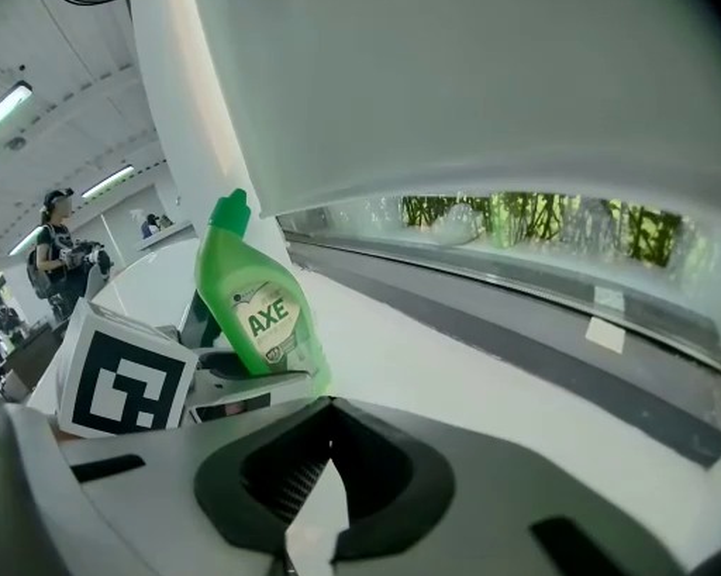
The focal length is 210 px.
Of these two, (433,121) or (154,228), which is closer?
(433,121)

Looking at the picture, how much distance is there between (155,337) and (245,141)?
17.06 inches

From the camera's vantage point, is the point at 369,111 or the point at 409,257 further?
the point at 409,257

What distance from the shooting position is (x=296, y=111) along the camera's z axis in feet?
0.539

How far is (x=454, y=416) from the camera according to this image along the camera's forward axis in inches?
7.37

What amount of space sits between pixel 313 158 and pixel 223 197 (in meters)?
0.091

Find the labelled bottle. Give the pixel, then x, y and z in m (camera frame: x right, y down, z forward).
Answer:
(251, 313), at (-0.090, 0.021, 0.161)

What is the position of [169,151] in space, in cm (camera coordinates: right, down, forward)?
(-41.8, -32.1, 32.0)

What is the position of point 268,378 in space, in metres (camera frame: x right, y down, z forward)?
(-0.078, 0.078, 0.162)

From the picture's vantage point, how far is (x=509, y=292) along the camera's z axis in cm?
25.0

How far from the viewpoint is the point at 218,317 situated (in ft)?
0.490

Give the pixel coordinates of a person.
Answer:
(62, 244)

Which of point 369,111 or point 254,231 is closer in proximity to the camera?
point 369,111

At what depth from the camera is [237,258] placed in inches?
5.78

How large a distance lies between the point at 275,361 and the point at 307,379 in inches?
1.43

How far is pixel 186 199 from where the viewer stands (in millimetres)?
375

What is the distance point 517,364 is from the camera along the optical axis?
0.668ft

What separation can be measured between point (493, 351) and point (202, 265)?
0.997 ft

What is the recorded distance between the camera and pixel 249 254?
0.507 feet
